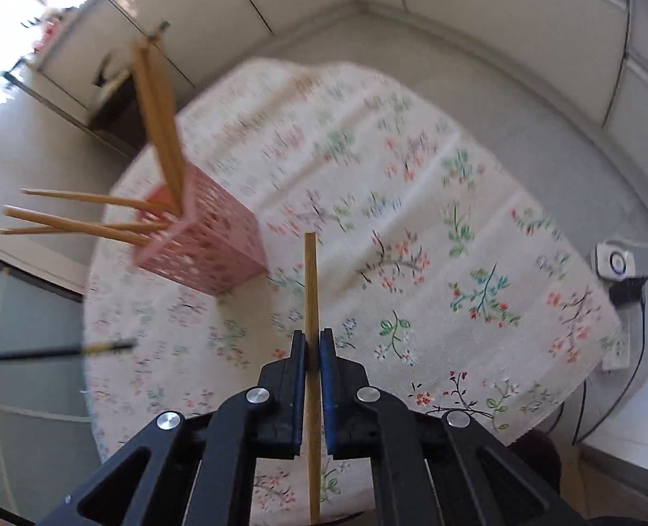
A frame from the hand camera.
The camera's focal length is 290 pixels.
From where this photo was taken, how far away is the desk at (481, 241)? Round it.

About 19 cm.

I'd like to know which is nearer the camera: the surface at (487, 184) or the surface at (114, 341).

The surface at (487, 184).

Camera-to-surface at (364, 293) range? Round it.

About 22 cm.

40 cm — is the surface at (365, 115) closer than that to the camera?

Yes.

